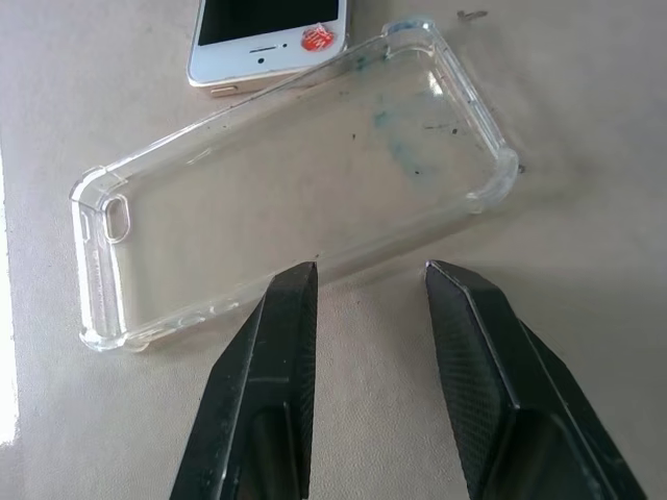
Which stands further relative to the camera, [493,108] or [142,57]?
[142,57]

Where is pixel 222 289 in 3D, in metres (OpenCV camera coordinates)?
(-0.032, 0.011, 0.120)

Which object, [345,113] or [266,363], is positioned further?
[345,113]

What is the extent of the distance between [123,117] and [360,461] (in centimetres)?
14.3

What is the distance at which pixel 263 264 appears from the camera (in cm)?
11.9

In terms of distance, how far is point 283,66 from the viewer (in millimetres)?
127

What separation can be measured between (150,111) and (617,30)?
0.488 feet

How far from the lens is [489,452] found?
6.4 cm

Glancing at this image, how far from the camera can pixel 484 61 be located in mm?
117

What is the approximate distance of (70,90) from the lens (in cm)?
16.6

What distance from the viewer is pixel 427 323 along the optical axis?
0.100 meters

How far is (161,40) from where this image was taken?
0.159 meters

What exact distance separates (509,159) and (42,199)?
0.160 m

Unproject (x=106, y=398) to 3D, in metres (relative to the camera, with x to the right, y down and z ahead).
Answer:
(-0.066, 0.043, 0.120)

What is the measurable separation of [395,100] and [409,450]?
0.096 meters

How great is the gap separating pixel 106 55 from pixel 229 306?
12.5 cm

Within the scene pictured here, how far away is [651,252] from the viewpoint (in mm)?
93

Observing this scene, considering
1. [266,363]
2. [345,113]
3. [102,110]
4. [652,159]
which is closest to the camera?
[266,363]

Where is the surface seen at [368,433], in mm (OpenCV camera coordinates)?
(8, 43, 95)

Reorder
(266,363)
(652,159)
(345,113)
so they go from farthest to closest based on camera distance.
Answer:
(345,113) → (652,159) → (266,363)

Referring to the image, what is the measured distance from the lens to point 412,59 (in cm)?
12.5

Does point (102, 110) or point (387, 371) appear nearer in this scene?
point (387, 371)

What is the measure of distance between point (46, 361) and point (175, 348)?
0.156 feet
